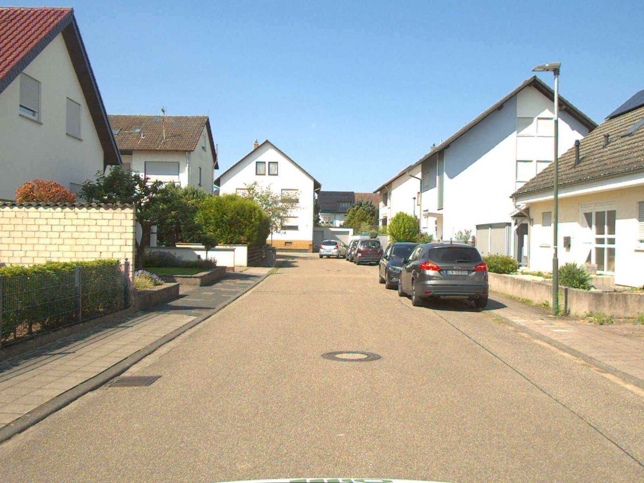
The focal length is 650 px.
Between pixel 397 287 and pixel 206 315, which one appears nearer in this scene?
pixel 206 315

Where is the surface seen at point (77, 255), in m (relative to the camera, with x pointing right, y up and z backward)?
(-4.94, -0.28, -13.01)

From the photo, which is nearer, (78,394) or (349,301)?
(78,394)

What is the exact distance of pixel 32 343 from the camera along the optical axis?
8.54m

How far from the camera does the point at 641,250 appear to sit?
1802cm

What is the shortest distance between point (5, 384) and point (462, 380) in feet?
16.1

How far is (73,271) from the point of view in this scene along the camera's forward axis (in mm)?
10619

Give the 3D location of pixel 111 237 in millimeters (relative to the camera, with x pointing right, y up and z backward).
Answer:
(-4245, 74, -13024)

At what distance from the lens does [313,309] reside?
14424mm

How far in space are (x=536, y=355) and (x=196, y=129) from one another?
42567 millimetres

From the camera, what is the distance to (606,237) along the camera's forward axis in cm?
2028

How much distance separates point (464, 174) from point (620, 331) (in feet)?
104

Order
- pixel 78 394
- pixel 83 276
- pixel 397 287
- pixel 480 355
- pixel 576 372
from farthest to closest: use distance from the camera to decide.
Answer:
pixel 397 287 > pixel 83 276 > pixel 480 355 > pixel 576 372 > pixel 78 394

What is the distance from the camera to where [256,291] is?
1965 centimetres

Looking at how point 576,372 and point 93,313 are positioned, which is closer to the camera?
point 576,372

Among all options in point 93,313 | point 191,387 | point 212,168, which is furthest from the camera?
point 212,168

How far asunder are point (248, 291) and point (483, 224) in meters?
18.7

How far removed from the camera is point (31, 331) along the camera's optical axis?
9678 mm

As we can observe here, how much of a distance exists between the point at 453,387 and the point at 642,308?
7.97 metres

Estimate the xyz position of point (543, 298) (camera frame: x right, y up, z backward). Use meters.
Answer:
(5.38, -1.32, -15.91)

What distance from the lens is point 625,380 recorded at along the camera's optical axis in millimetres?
7778

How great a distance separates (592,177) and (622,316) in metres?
7.69

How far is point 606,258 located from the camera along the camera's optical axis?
66.5 feet
